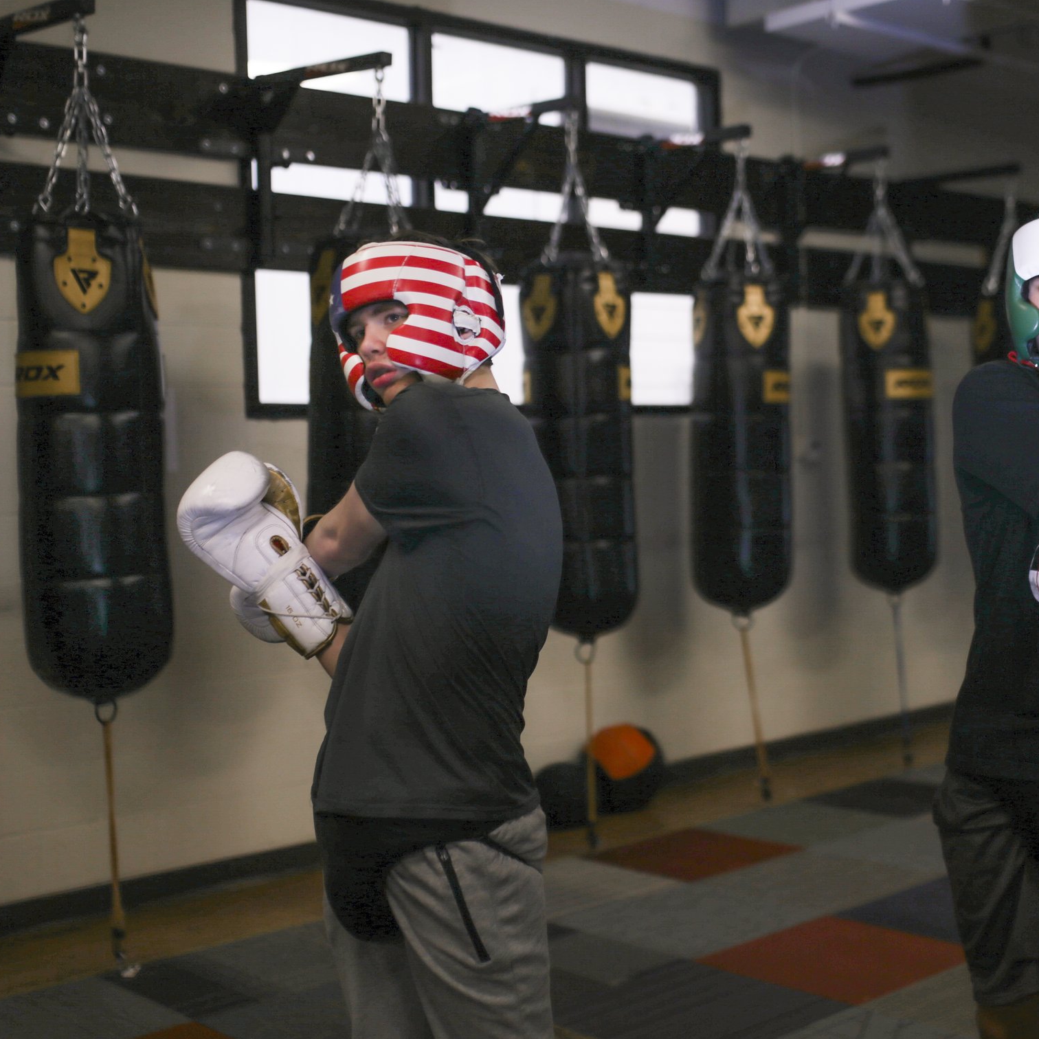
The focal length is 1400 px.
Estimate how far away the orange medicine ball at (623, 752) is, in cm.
504.3
